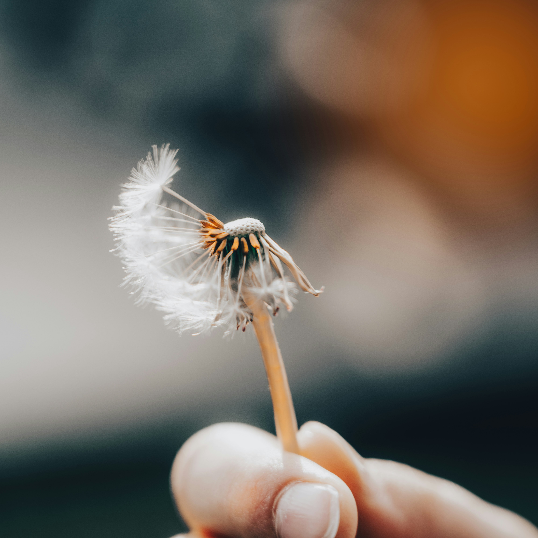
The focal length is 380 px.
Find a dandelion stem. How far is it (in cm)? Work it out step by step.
Pixel: (275, 376)
Edges: (256, 298), (294, 452)
Size in pixels = sqrt((294 - 256)**2 + (452 - 298)**2) = 159 px
Actual size ~ 3.0 cm
Depth = focal length * actual size / size in pixels = 380 * 3.0 / 159 = 7.2 cm
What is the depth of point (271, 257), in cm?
6.8
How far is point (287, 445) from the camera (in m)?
0.08
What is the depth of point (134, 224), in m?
0.08
